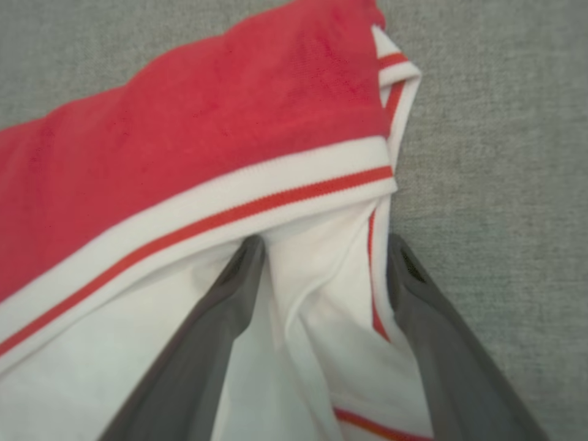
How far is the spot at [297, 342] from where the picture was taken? 9.2 centimetres
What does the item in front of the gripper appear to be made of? Soft fabric
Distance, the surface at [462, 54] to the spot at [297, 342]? 10.0 centimetres
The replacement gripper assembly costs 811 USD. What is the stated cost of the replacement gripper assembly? 811 USD
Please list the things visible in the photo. Red and white striped cloth, grey surface, two dark gripper fingers
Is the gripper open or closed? Open
